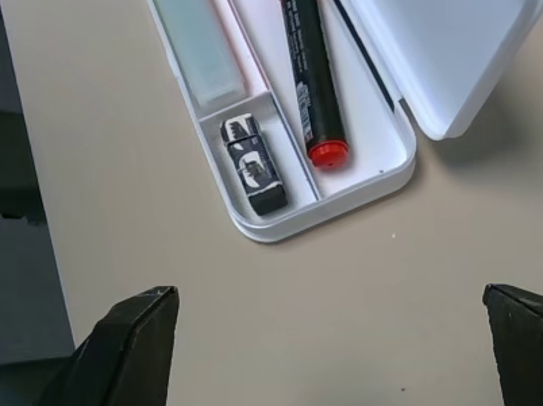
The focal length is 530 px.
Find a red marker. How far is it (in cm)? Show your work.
Location: (323, 132)
Edges: (292, 63), (328, 56)
Span in pixels = √((328 − 292)² + (63 − 56)²) = 37 px
Real span ≈ 1.7 cm
Distance = focal length × real span / span in pixels = 530 × 1.7 / 37 = 24.4 cm
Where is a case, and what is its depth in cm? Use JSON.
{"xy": [426, 26], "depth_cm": 20.9}
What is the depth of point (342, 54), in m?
0.251
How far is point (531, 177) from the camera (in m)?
0.227
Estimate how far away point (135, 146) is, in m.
0.258
